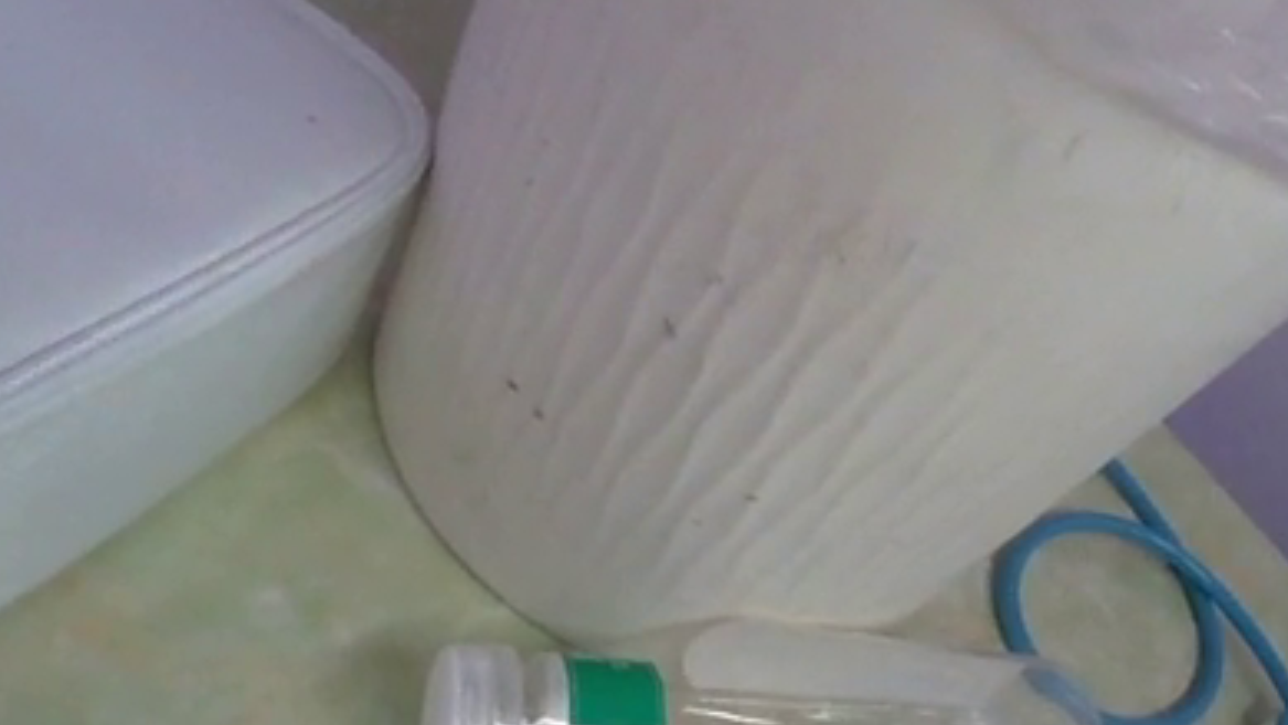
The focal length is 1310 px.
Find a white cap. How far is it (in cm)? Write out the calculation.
Pixel: (478, 680)
Endpoints: (422, 721), (524, 721)
Size in the image = 524 − 422 = 102 px
Physical size ≈ 2.8 cm
Distance = focal length × physical size ÷ size in the image = 1310 × 2.8 ÷ 102 = 36.0 cm
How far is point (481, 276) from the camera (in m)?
0.345
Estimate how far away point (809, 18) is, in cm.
24.5
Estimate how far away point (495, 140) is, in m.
0.326
